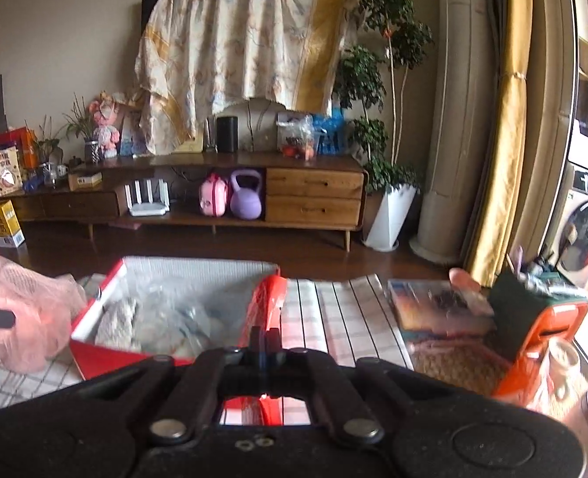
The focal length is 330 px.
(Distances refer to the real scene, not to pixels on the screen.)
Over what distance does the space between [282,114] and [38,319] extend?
1771 mm

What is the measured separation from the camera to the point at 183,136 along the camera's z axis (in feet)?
5.647

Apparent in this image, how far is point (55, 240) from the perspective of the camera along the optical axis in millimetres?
1730

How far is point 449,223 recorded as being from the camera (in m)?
1.680

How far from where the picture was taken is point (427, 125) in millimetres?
1682

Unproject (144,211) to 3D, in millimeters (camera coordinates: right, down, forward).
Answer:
(-857, -169, 1753)

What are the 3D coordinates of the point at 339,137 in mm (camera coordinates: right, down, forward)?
(270, -591, 1838)

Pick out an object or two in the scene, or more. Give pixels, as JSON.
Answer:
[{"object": "red packet", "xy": [271, 305]}]

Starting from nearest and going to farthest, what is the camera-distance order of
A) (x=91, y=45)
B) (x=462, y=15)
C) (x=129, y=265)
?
(x=129, y=265), (x=462, y=15), (x=91, y=45)

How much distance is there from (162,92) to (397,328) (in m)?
1.662

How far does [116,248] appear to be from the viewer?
170.2 centimetres

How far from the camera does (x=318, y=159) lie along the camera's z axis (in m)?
1.748

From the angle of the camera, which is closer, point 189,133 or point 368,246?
point 189,133

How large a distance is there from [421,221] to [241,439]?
6.403 feet

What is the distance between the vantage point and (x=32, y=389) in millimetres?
341

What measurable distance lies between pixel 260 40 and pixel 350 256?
50.38 inches

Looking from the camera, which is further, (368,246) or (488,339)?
(368,246)

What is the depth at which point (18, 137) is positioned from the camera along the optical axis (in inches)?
63.97
